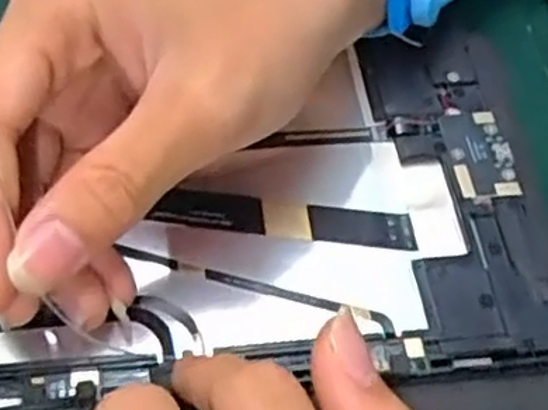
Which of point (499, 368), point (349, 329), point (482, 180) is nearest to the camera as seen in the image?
point (349, 329)

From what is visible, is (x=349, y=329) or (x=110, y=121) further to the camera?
(x=110, y=121)

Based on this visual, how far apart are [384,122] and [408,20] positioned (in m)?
0.039

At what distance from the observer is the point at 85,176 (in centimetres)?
21.6

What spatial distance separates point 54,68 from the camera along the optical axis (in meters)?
0.222

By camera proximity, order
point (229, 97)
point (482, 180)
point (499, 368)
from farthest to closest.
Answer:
point (482, 180) → point (499, 368) → point (229, 97)

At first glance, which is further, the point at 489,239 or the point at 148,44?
the point at 489,239

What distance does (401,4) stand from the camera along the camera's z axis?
0.960 feet

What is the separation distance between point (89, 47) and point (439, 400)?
143mm

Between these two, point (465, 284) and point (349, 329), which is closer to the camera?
point (349, 329)

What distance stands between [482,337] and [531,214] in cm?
5.2

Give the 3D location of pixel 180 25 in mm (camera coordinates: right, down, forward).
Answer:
(-27, -51, 227)

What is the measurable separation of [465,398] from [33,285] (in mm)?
128

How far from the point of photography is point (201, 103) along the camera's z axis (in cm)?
22.1

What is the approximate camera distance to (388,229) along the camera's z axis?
0.892 feet

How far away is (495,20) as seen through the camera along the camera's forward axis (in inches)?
13.43

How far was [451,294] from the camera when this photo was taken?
0.258m

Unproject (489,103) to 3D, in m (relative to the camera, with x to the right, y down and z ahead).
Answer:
(0.081, -0.038, 0.306)

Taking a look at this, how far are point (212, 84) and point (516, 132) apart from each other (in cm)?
13.3

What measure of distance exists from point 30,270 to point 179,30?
3.01 inches

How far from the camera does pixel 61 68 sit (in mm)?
224

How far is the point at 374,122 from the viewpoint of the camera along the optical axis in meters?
0.297

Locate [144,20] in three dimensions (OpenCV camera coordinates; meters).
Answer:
(-0.037, -0.052, 0.226)
